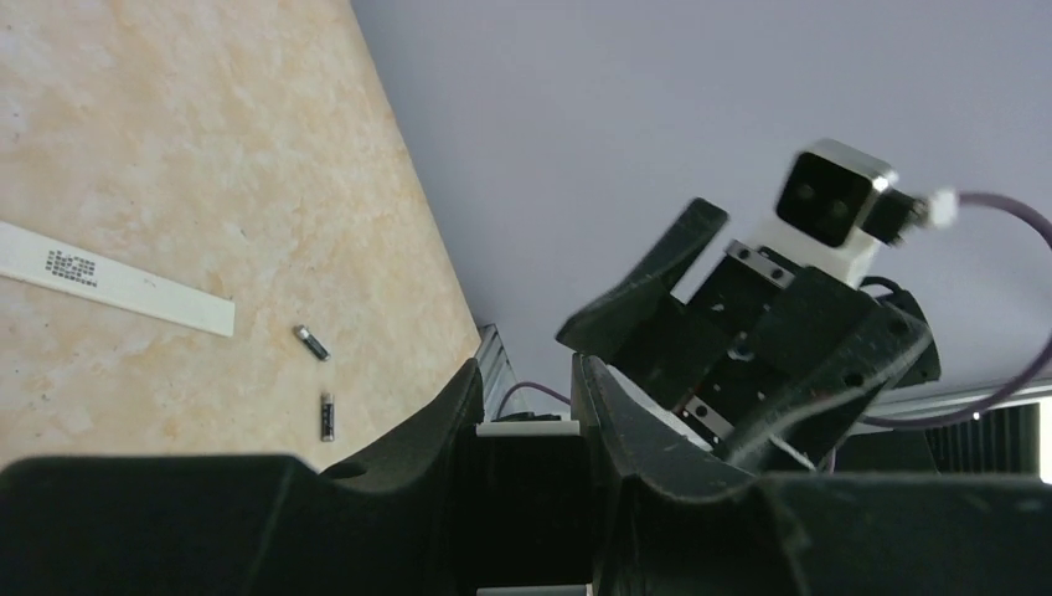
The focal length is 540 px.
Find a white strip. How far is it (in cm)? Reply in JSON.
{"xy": [41, 261], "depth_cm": 29.4}
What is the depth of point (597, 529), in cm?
9.6
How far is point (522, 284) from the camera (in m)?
0.90
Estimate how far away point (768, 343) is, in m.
0.26
